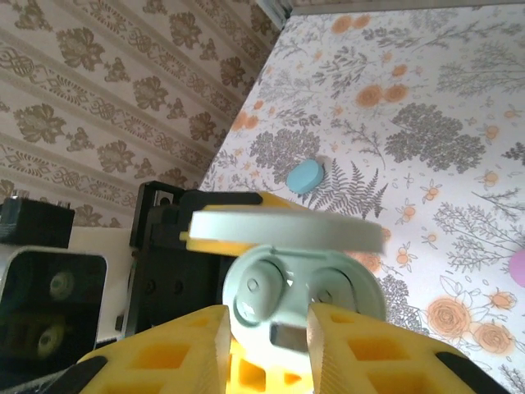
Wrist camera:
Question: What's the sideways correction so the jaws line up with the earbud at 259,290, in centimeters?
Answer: Left: 0.3 cm.

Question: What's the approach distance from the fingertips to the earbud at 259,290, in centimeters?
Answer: 1.6 cm.

